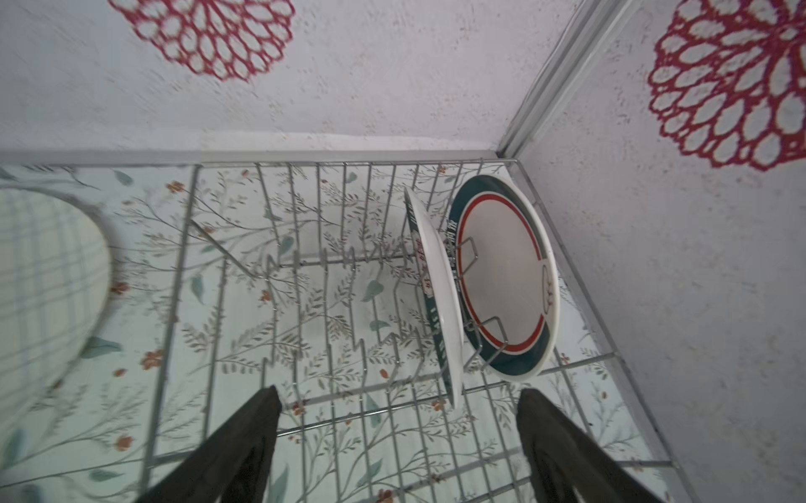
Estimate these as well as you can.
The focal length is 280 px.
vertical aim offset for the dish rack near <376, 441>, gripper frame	Down: 7.6 inches
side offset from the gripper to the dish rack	Left: 1.0 inches
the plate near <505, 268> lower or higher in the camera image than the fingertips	Higher
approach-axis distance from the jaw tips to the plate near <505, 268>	6.7 inches
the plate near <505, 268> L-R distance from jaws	Right: 3.9 inches
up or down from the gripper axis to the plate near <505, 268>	Down
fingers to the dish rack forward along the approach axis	4.1 inches
